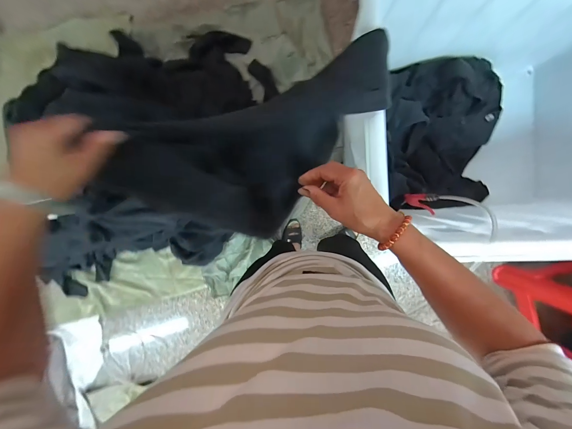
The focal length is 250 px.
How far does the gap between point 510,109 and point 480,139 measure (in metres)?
0.347

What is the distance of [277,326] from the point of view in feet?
0.768

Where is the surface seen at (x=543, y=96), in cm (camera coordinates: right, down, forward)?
(107.7, -49.5, 106.4)

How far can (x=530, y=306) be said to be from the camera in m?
1.143

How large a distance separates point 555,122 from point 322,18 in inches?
43.85

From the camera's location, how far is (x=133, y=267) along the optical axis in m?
1.338

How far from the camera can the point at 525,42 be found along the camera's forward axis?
1.047 m

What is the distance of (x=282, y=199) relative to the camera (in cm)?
52.8

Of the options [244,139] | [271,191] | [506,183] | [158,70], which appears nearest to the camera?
[244,139]

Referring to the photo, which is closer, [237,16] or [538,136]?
[538,136]

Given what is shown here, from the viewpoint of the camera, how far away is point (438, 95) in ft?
3.198

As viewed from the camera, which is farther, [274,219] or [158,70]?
[158,70]

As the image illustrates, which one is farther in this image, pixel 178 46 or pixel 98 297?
pixel 98 297

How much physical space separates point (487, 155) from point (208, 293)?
161.1cm

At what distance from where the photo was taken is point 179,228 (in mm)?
1002

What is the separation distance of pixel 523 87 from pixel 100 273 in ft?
7.202

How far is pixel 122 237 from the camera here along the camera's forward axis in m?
1.023

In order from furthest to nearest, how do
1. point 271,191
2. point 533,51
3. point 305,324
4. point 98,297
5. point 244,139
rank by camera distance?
point 98,297, point 533,51, point 271,191, point 244,139, point 305,324

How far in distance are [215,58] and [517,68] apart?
137.8 cm

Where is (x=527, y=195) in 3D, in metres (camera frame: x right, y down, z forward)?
(1.123, -0.086, 1.179)

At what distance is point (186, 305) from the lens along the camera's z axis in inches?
53.40

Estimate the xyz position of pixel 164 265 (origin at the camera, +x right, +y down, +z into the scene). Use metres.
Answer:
(-0.648, 0.270, 1.355)

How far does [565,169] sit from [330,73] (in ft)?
3.938
